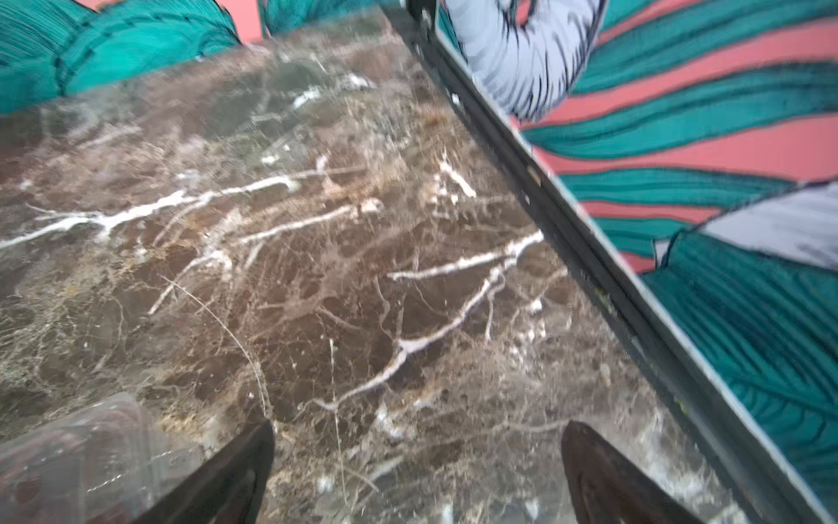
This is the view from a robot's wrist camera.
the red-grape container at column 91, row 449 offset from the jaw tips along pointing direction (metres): 0.038
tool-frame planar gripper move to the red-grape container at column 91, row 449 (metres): left 0.178, down 0.066
